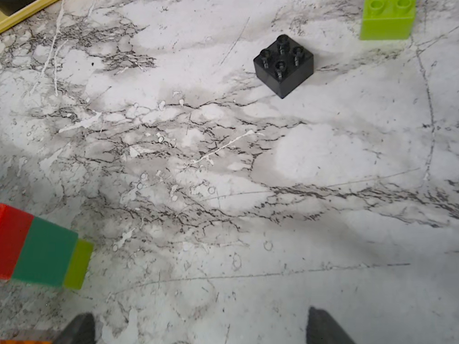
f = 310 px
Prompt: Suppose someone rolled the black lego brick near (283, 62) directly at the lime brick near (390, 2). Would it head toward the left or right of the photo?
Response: right

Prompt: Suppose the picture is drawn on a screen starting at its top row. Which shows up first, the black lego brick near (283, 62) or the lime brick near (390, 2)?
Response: the lime brick

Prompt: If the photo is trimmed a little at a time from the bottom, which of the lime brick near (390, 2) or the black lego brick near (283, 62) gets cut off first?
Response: the black lego brick

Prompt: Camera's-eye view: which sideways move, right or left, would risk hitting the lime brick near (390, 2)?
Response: right

